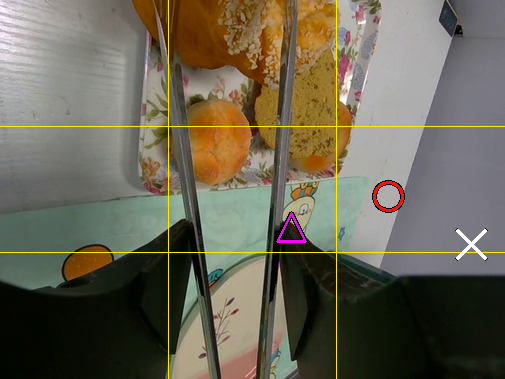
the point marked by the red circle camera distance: 64.0 centimeters
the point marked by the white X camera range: 68.0 centimeters
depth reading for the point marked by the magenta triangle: 13.2 centimeters
